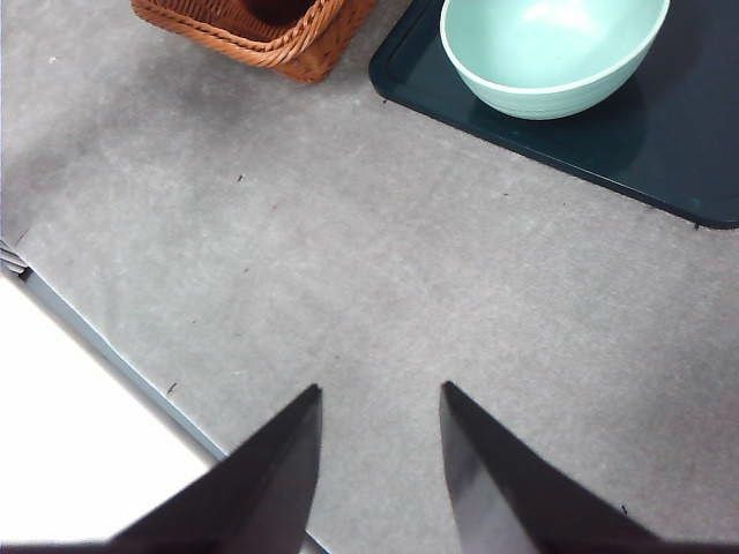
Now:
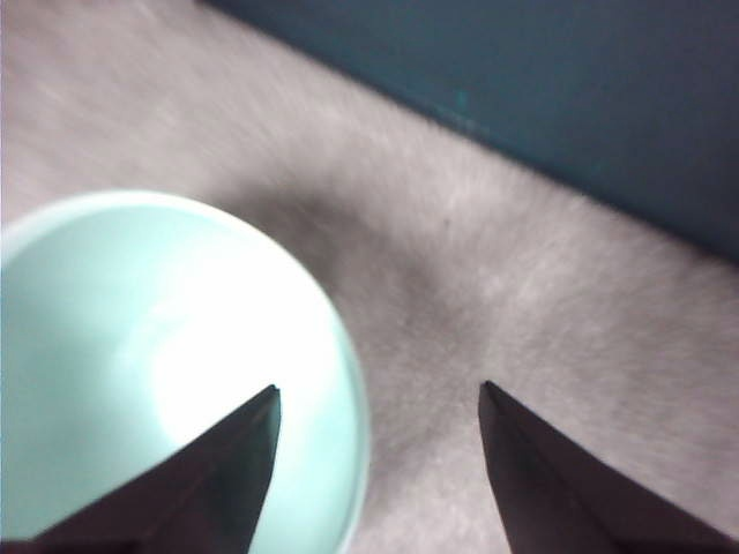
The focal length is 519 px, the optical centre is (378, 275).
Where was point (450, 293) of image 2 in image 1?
[507, 228]
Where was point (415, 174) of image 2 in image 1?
[490, 167]
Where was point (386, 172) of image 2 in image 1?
[474, 167]
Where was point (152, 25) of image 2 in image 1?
[356, 100]
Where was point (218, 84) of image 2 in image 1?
[387, 126]
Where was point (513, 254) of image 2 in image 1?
[544, 207]
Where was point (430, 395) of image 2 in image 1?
[491, 282]
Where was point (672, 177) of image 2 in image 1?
[637, 164]
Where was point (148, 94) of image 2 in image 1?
[349, 132]
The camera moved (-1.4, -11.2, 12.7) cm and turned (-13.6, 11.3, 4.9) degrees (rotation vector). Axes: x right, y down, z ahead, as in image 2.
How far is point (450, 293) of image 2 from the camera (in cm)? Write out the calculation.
Match in image 1: (507, 228)
Lens distortion: small
With the camera's turn undone = (507, 228) rotated by (13.6, -11.3, -4.9) degrees = (396, 95)
Shift in y = 95 - 293 = -198 px
Pixels from centre = 95 - 275 = -180 px
Depth = (focal length × move down - pixels from centre × move ahead) / shift = (519 × (-11.2) - (-180) × 12.7) / (-198) = (-5812.8 - (-2286)) / (-198) = -3526.8 / (-198) = 17.8 cm
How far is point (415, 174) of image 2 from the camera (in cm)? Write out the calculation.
Match in image 1: (490, 167)
Lens distortion: small
With the camera's turn undone = (490, 167) rotated by (13.6, -11.3, -4.9) degrees = (375, 27)
Shift in y = 27 - 174 = -147 px
Pixels from centre = 27 - 275 = -248 px
Depth = (focal length × move down - pixels from centre × move ahead) / shift = (519 × (-11.2) - (-248) × 12.7) / (-147) = (-5812.8 - (-3149.6)) / (-147) = -2663.2 / (-147) = 18.1 cm
